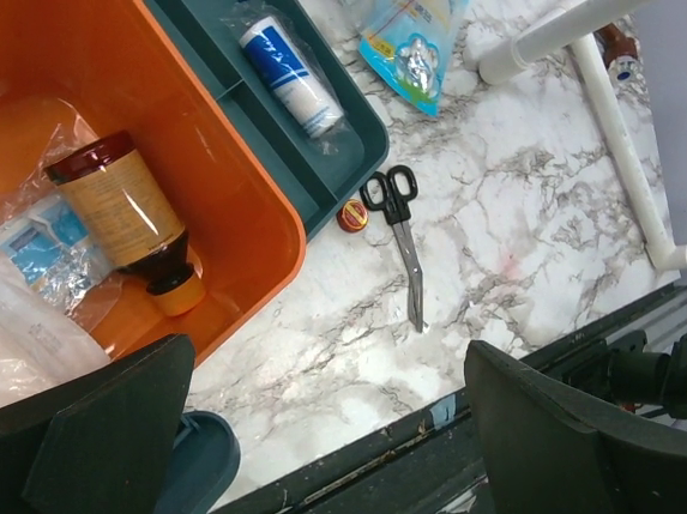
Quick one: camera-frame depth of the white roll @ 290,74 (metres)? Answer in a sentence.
Relative to the camera, the white roll @ 290,74 sits at a depth of 0.326 m.
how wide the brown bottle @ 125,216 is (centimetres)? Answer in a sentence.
The brown bottle @ 125,216 has a width of 4.2 cm.
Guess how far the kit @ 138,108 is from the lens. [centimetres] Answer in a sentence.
The camera sees the kit @ 138,108 at a depth of 22.3 cm.
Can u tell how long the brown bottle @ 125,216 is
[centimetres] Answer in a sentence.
A ruler laid along the brown bottle @ 125,216 would read about 10.0 cm.
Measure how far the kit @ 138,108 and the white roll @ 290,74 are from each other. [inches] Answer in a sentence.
The straight-line distance between the kit @ 138,108 and the white roll @ 290,74 is 5.3 in.
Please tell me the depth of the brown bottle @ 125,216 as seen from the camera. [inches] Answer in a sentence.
Relative to the camera, the brown bottle @ 125,216 sits at a depth of 9.2 in.
